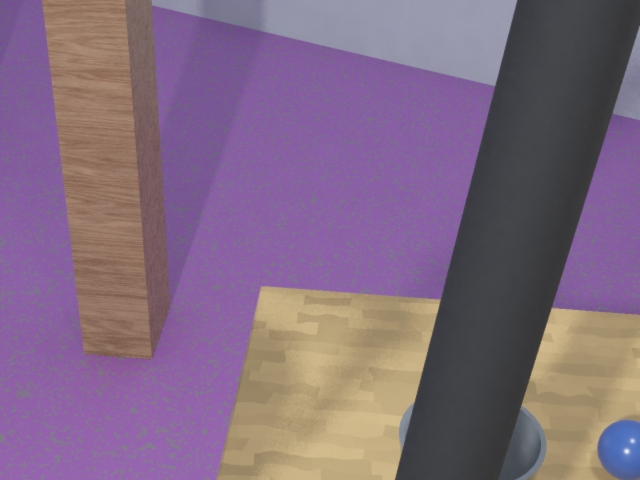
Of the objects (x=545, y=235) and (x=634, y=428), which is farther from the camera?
(x=634, y=428)

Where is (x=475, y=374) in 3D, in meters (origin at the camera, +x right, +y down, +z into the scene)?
(0.057, 0.049, 0.414)

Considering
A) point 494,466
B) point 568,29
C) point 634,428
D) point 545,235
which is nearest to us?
point 568,29

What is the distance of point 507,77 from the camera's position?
0.373 metres

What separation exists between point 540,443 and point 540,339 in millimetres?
226

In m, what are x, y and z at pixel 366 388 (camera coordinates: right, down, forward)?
(0.034, 0.107, 0.821)

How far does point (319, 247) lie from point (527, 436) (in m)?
1.971

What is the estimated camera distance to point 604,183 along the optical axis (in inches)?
113.48

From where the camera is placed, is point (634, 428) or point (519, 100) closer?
point (519, 100)

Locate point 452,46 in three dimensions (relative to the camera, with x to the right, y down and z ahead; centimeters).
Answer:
(38.9, -56.8, 333.2)

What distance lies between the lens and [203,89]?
3266 millimetres

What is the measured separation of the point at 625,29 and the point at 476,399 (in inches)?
5.71

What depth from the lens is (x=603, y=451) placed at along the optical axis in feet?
2.425

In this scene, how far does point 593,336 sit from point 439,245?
1.756 meters

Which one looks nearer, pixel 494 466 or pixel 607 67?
pixel 607 67

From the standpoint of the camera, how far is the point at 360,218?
271.8 cm

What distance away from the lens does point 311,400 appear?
809 millimetres

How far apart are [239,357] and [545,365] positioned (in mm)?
1477

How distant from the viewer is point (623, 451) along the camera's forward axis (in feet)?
2.391

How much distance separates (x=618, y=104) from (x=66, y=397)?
1.798m

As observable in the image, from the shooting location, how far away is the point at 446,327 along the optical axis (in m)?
0.416

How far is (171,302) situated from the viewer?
2.425 meters

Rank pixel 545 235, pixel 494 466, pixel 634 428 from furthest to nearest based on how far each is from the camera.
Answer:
pixel 634 428 → pixel 494 466 → pixel 545 235
